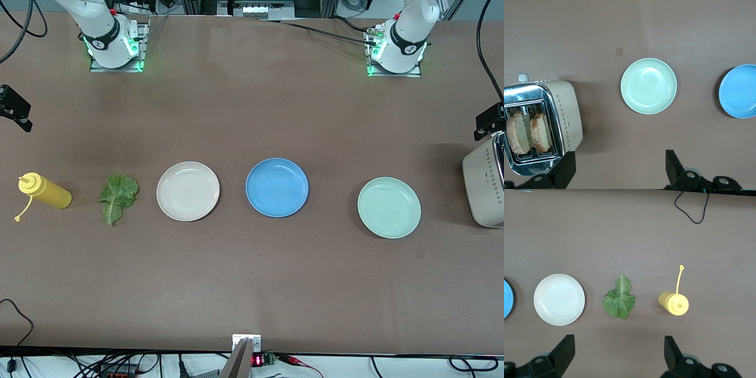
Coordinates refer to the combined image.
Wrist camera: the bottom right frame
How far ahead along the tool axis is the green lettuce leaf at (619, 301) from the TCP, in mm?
413 mm
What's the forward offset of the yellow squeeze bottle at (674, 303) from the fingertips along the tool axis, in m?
0.261 m
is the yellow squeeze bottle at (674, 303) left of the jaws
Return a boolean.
false
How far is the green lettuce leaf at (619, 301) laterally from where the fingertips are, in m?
left: 0.029 m
